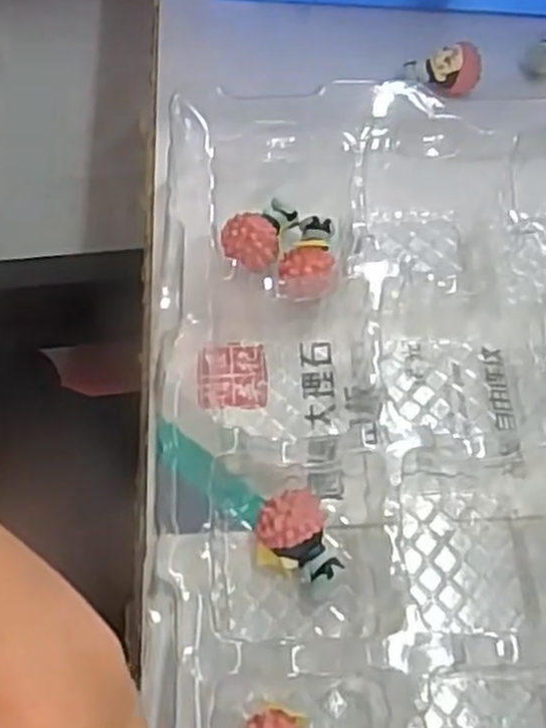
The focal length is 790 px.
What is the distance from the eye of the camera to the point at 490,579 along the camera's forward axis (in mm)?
238

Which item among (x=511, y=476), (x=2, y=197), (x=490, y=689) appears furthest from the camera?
(x=2, y=197)

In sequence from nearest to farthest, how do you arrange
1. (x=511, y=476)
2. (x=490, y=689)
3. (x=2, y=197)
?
(x=490, y=689) → (x=511, y=476) → (x=2, y=197)

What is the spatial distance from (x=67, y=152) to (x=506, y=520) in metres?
0.51

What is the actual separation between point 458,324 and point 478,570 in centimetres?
7.9

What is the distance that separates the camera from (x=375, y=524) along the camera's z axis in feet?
0.81

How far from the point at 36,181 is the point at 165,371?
16.66 inches

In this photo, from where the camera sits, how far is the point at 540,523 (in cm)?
24.6

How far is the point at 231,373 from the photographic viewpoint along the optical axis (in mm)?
262

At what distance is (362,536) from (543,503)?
5.7 cm

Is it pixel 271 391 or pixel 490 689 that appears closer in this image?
pixel 490 689

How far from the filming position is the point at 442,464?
0.25 metres

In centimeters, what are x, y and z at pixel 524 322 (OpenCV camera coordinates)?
(8.5, -1.5, 26.8)

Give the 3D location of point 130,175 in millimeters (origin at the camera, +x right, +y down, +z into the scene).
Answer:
(-116, -153, 627)

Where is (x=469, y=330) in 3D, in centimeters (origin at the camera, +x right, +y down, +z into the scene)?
(6.6, -1.2, 26.7)

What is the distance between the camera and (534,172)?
0.29 m

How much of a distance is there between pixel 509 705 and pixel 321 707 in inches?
2.00

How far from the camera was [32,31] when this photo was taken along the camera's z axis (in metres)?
0.69

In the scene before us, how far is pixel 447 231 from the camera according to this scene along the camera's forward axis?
28.2 cm

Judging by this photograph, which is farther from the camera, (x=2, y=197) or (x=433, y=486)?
(x=2, y=197)

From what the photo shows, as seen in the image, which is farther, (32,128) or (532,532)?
(32,128)

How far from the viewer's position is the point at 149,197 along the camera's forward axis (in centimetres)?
29.9

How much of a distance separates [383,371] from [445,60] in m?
0.13
